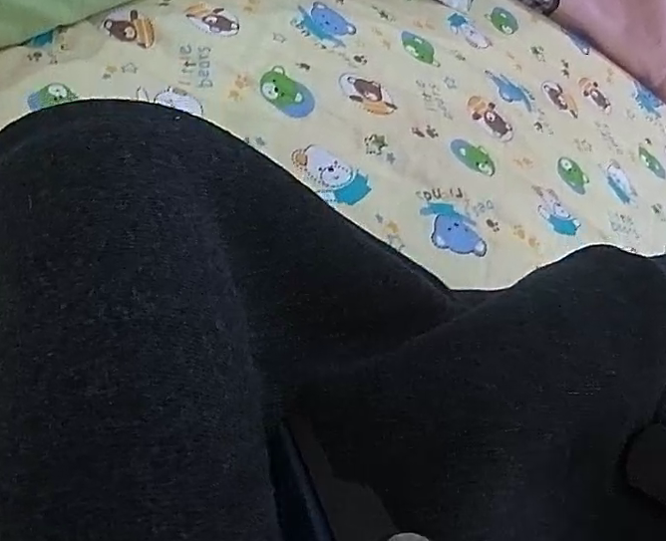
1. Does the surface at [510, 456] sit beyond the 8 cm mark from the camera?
Yes.
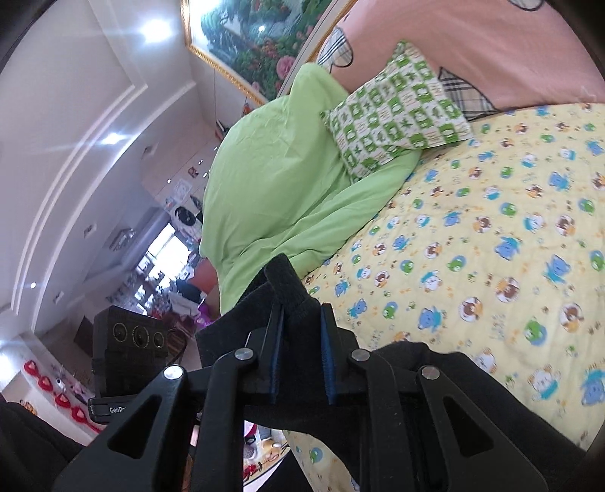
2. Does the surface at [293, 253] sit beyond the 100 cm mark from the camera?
No.
